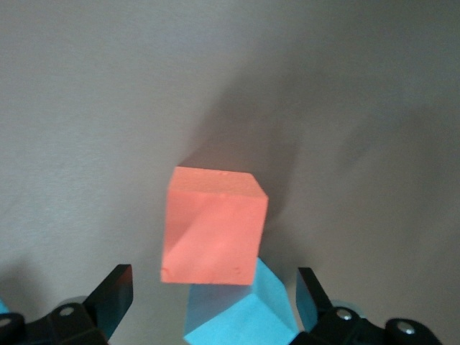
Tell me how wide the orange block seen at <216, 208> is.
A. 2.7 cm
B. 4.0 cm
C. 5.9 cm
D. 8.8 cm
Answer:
C
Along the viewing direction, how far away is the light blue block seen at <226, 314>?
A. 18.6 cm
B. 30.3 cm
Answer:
A
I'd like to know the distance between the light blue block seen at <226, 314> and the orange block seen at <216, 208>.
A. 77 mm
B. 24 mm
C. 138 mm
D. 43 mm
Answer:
A
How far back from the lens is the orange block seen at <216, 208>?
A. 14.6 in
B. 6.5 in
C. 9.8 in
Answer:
B
